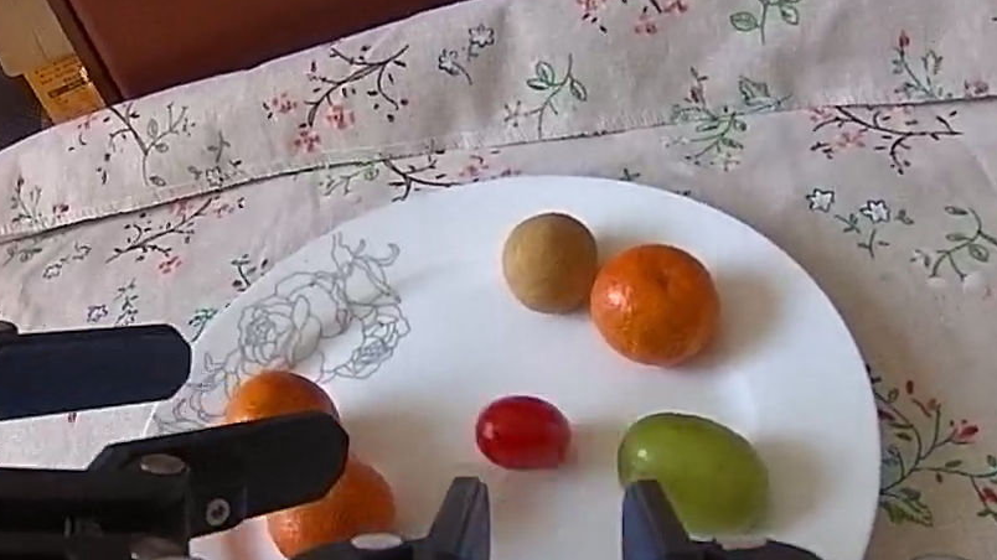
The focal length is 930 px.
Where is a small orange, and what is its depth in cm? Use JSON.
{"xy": [657, 309], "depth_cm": 23.7}
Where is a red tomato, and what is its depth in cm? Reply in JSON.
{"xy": [520, 433], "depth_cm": 22.9}
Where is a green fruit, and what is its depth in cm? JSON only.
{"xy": [706, 466], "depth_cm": 20.1}
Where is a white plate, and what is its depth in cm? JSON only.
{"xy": [396, 309], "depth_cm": 28.7}
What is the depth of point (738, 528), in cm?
20.0
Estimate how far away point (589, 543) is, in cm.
21.9
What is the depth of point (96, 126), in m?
0.364
